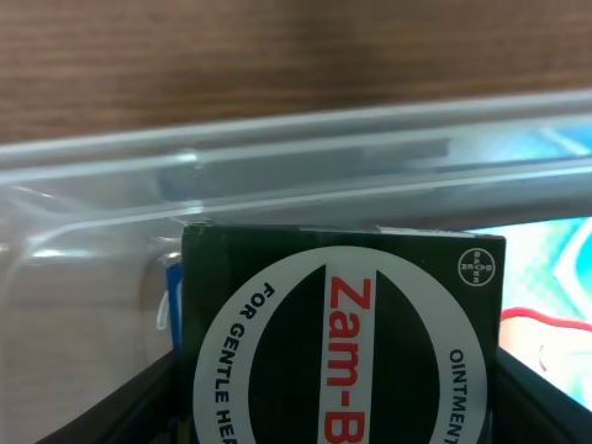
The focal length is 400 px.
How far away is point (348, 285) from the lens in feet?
0.242

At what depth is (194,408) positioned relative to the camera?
75 mm

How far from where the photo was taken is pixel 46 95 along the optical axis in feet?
0.516

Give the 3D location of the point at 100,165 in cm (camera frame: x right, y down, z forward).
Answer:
(-7.3, -2.1, 15.5)

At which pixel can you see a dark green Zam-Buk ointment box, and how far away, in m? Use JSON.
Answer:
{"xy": [341, 339], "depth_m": 0.073}

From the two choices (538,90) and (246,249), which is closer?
(246,249)

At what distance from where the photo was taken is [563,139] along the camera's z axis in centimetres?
15.7

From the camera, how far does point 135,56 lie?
0.159 m

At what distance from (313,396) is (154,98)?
0.129 m

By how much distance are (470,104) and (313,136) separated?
6.6 centimetres

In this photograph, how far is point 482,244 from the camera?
0.073 m

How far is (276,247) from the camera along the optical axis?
0.075 metres

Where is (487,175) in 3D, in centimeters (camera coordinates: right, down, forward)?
(7.7, -1.9, 15.6)

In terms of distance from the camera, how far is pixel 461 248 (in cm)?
7.3

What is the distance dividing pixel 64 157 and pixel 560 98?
0.651 ft

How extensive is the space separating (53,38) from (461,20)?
0.162 m

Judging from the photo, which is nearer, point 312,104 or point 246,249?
point 246,249
